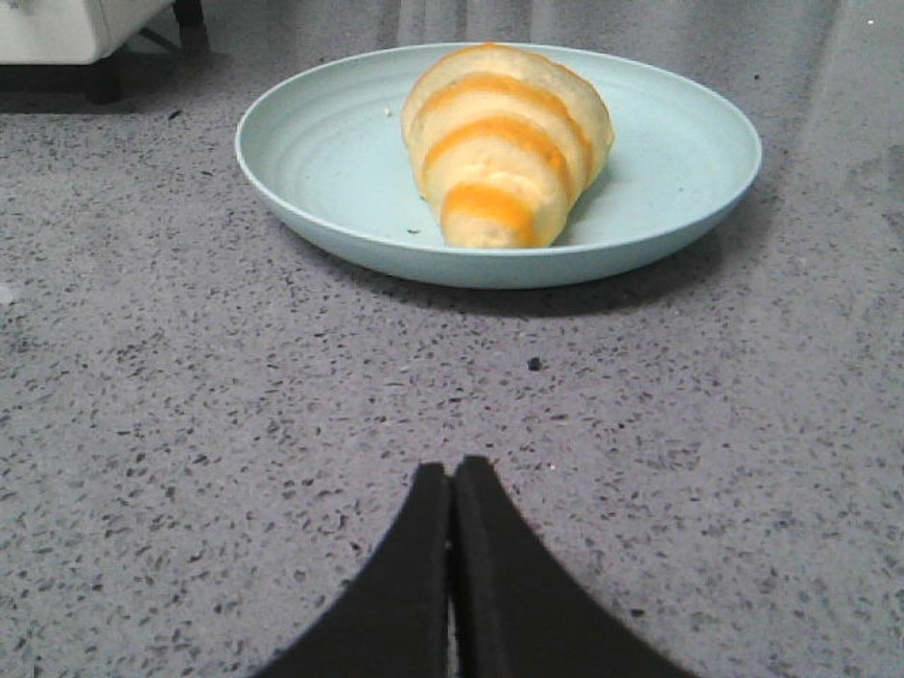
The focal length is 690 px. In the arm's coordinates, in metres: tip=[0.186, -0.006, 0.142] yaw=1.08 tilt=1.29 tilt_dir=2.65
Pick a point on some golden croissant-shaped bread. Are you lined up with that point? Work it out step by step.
Golden croissant-shaped bread: pixel (507, 143)
Spot straight below the gripper: (466, 630)
Offset right in the image: about 0.020 m
Offset up in the image: about 0.148 m
Image right, in the arm's axes = (cos(yaw), sin(yaw)) = (cos(1.08), sin(1.08)) = (0.471, 0.882)
Image up, in the arm's axes = (-sin(yaw), cos(yaw)) = (-0.882, 0.471)
Move = offset right * image right + offset up * image up = 0.020 * (0.471, 0.882) + 0.148 * (-0.882, 0.471) = (-0.121, 0.087) m
New position = tip + move = (0.186, -0.006) + (-0.121, 0.087) = (0.065, 0.081) m
Length of the move = sqrt((-0.121)^2 + 0.087^2) = 0.149 m
Lined up (within 0.02 m)? 0.149 >= 0.02, so no
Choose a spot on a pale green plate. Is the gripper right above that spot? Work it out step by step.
Pale green plate: pixel (311, 154)
Spot straight below the gripper: (466, 630)
Offset right in the image: about -0.060 m
Offset up in the image: about 0.210 m
Image right, in the arm's axes = (cos(yaw), sin(yaw)) = (cos(1.08), sin(1.08)) = (0.471, 0.882)
Image up, in the arm's axes = (-sin(yaw), cos(yaw)) = (-0.882, 0.471)
Move = offset right * image right + offset up * image up = -0.060 * (0.471, 0.882) + 0.210 * (-0.882, 0.471) = (-0.213, 0.046) m
New position = tip + move = (0.186, -0.006) + (-0.213, 0.046) = (-0.027, 0.040) m
Length of the move = sqrt((-0.213)^2 + 0.046^2) = 0.218 m
Lined up (within 0.02 m)? 0.218 >= 0.02, so no
